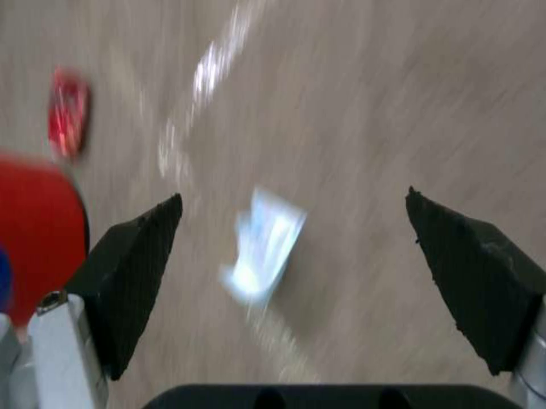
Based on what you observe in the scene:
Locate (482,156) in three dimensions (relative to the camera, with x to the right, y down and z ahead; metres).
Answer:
(0.210, -0.036, 0.276)

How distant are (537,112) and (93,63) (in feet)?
2.155

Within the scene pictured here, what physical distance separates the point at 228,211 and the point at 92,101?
1.114 ft

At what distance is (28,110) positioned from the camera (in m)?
0.593

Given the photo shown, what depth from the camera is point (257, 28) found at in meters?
0.385

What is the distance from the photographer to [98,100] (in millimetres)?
505

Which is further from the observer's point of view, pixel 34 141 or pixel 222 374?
pixel 34 141

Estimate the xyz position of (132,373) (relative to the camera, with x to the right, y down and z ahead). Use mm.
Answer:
(-224, 202, 437)

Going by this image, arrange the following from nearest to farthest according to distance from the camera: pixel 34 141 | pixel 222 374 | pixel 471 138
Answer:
1. pixel 471 138
2. pixel 222 374
3. pixel 34 141

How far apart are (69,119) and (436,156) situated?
0.585 meters

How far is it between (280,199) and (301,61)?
13.7 centimetres

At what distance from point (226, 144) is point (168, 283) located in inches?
7.15

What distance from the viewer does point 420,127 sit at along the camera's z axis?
299mm

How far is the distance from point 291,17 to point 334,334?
307 mm

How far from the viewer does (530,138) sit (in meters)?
0.262

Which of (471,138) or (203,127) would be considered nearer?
(471,138)

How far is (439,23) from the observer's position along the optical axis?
0.298 m

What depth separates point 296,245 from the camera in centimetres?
34.5

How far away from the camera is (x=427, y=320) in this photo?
28.6 centimetres

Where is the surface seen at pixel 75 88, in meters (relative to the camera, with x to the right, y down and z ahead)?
(-0.364, -0.161, 0.507)

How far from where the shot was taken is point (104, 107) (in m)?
0.498

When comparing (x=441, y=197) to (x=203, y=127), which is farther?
(x=203, y=127)

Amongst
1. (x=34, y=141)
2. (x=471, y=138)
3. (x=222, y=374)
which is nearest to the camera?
(x=471, y=138)
